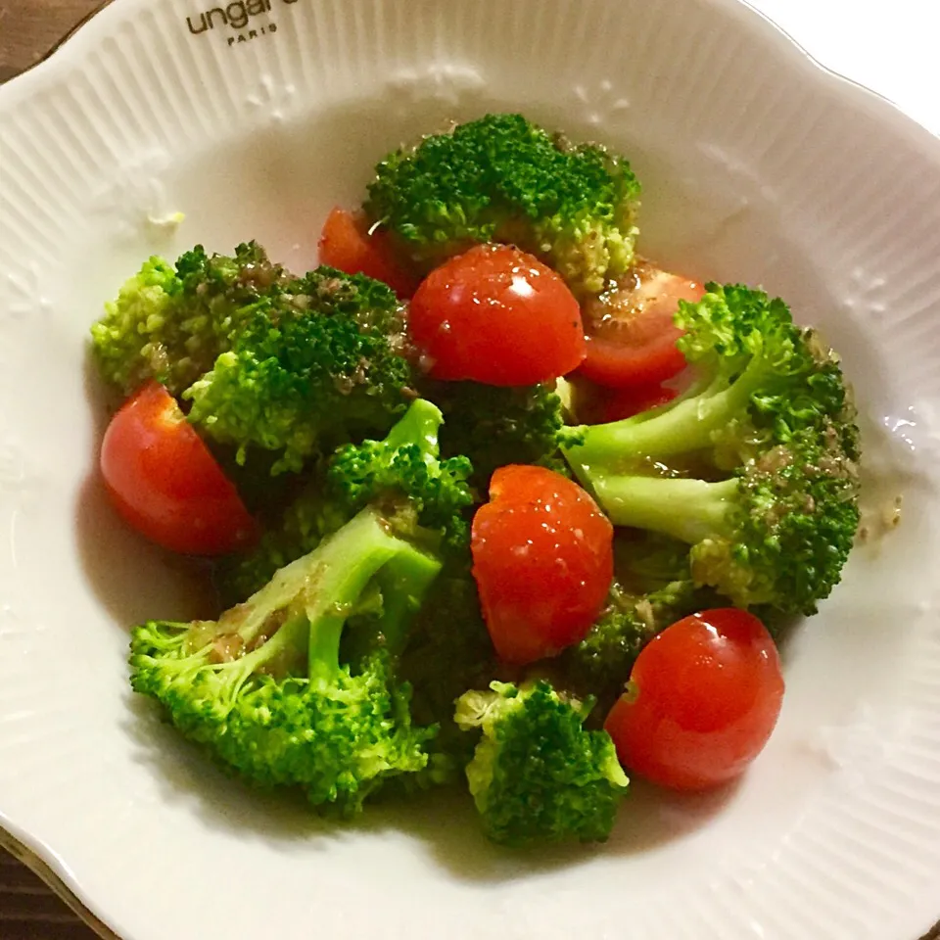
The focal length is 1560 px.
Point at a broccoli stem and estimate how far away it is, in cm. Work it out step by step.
Pixel: (668, 424)
Opposite edges: (572, 465), (766, 381)
Size in the image = sqrt((766 - 572)**2 + (465 - 381)**2) = 211 px
Physical size ~ 3.5 cm
Distance = focal length * physical size / size in the image = 1560 * 3.5 / 211 = 25.9 cm
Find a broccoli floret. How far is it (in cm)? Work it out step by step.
Pixel: (742, 457)
Opposite edges: (716, 284), (766, 604)
Size in the image = sqrt((766 - 716)**2 + (604 - 284)**2) = 324 px
Physical size ~ 5.1 cm
Distance = focal length * physical size / size in the image = 1560 * 5.1 / 324 = 24.6 cm
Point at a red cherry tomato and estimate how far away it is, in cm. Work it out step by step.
Pixel: (540, 563)
Opposite edges: (540, 467), (540, 657)
Size in the image = 657 - 467 = 190 px
Physical size ~ 2.9 cm
Distance = focal length * physical size / size in the image = 1560 * 2.9 / 190 = 23.8 cm
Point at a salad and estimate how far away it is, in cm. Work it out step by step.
Pixel: (480, 495)
Opposite edges: (110, 425), (844, 560)
Size in the image = sqrt((844 - 110)**2 + (560 - 425)**2) = 746 px
Physical size ~ 11.6 cm
Distance = focal length * physical size / size in the image = 1560 * 11.6 / 746 = 24.3 cm
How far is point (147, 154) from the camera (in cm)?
25.6
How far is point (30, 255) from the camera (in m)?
0.244
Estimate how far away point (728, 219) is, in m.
0.276
